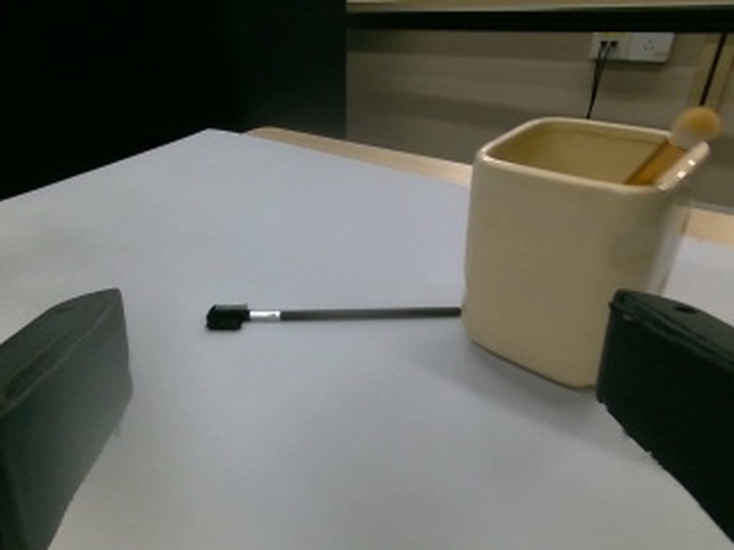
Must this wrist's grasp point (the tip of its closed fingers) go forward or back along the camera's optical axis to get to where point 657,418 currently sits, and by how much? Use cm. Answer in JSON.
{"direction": "back", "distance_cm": 3.4}

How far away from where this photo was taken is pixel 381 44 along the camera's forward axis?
1.650 metres

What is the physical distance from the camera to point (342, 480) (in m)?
0.219

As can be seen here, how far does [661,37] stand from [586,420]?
1.314m

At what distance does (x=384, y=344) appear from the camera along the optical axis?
0.967 ft

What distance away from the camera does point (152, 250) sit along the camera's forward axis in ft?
1.313

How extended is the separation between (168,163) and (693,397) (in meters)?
0.602

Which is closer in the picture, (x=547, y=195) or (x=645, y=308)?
(x=645, y=308)

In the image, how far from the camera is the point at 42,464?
0.060 meters

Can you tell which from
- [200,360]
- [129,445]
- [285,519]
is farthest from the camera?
[200,360]

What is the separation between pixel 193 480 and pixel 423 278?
200mm

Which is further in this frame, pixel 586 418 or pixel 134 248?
pixel 134 248

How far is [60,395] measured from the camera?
6.4 cm

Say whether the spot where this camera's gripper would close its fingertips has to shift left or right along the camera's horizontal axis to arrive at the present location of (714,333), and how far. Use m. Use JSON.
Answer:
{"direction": "right", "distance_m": 0.050}

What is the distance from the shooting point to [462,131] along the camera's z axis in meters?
1.637

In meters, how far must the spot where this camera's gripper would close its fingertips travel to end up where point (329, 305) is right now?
0.217

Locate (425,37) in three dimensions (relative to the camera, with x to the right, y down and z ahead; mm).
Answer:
(177, -736, 1561)

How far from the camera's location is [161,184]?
52.4 centimetres

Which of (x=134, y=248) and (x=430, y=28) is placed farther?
(x=430, y=28)

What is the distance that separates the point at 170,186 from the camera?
51.4 cm

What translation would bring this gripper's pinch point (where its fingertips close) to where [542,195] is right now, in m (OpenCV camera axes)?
(0.075, -0.039, 0.104)

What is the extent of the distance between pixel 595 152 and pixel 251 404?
0.732ft

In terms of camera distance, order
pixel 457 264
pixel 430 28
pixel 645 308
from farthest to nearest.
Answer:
pixel 430 28
pixel 457 264
pixel 645 308

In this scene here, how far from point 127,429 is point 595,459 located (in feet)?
0.727

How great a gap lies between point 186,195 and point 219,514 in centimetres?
36.2

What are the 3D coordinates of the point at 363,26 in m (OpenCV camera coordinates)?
(-0.012, -0.644, 1.287)

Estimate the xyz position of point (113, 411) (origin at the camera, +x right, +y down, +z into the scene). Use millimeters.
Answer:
(-42, 23, 79)
